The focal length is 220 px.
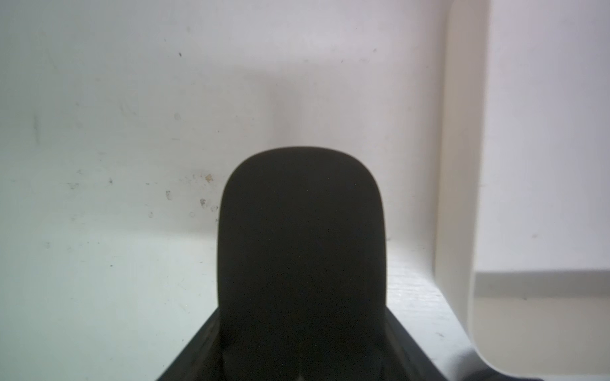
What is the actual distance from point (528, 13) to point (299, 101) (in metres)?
0.119

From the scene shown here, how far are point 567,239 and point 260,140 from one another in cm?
17.9

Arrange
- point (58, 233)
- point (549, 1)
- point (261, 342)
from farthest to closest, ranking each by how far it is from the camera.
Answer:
point (58, 233), point (549, 1), point (261, 342)

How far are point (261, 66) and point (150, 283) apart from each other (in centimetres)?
14.5

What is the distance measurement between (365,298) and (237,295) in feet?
0.138

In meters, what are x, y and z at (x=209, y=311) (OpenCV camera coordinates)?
(-0.062, 0.074, 0.148)

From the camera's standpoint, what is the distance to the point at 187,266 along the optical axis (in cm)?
14.4

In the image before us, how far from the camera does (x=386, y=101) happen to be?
0.396 ft

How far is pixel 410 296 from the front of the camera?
0.139m

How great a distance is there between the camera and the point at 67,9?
0.124 metres

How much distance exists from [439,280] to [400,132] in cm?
8.3

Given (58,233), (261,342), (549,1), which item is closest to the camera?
(261,342)

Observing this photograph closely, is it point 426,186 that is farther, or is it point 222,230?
point 426,186

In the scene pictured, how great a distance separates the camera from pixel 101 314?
15.1cm

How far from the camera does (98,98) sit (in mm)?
130

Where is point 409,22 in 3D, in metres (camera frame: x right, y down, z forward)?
(0.054, -0.082, 0.115)

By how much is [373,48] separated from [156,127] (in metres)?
0.130

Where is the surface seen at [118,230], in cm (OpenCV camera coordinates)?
(-11.8, 2.4, 14.2)

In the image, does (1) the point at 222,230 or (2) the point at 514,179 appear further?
(2) the point at 514,179

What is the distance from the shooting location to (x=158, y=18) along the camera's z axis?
4.82 inches

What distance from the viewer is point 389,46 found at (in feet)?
0.384

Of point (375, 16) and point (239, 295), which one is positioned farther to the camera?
point (375, 16)

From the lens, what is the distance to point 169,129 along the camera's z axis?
13.1 cm
